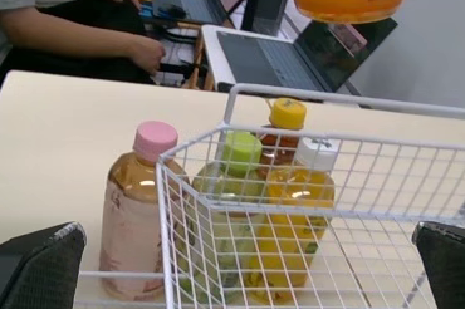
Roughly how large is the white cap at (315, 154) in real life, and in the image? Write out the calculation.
Real span ~ 3.0 cm
Edge pixels: (295, 153), (337, 156)
Span in pixels = sqrt((337 - 295)**2 + (156 - 153)**2) = 42 px
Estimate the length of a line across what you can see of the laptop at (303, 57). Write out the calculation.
Real span ~ 31.8 cm
Edge pixels: (227, 60), (369, 55)
Span in pixels = sqrt((369 - 227)**2 + (60 - 55)**2) = 142 px
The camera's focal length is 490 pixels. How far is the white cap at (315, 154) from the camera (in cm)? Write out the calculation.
Depth = focal length * real span / span in pixels = 490 * 3.0 / 42 = 35.0 cm
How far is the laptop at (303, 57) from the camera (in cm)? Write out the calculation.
Depth = focal length * real span / span in pixels = 490 * 31.8 / 142 = 109.7 cm
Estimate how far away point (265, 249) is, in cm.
36.7
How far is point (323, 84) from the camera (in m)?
1.062
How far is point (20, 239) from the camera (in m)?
0.083
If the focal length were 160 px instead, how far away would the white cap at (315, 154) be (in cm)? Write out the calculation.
Depth = focal length * real span / span in pixels = 160 * 3.0 / 42 = 11.4 cm
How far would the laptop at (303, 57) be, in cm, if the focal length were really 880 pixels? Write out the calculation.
Depth = focal length * real span / span in pixels = 880 * 31.8 / 142 = 197.1 cm
